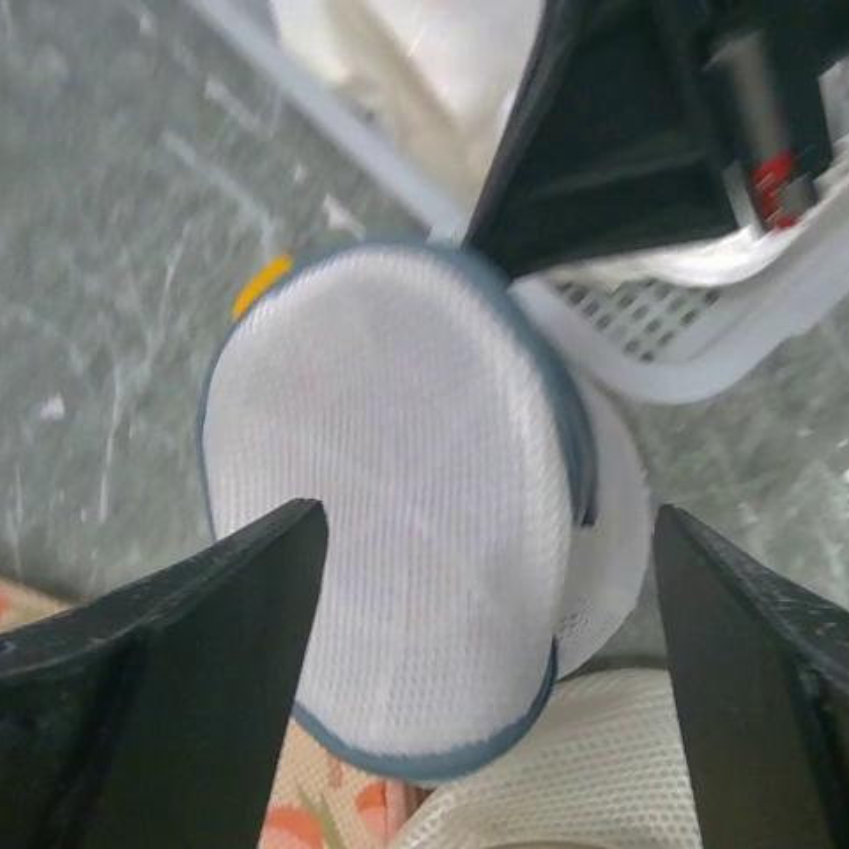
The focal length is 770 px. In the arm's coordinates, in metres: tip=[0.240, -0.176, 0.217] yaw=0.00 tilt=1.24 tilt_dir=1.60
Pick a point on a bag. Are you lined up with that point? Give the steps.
Bag: at (390, 478)
Where the gripper would land, going straight down: (512, 571)
Offset right in the image ≈ -0.036 m
Offset up in the image ≈ 0.028 m
Image right, in the arm's axes = (cos(yaw), sin(yaw)) = (cos(0.00), sin(0.00)) = (1.000, 0.000)
Image up, in the arm's axes = (-sin(yaw), cos(yaw)) = (0.000, 1.000)
Move = offset right × image right + offset up × image up = -0.036 × (1.000, 0.000) + 0.028 × (0.000, 1.000) = (-0.036, 0.028) m
New position = tip + move = (0.240, -0.176) + (-0.036, 0.028) = (0.204, -0.148) m
Distance to move = √((-0.036)² + 0.028²) = 0.046 m
Lined up (within 0.02 m)? 0.046 ≥ 0.02, so no
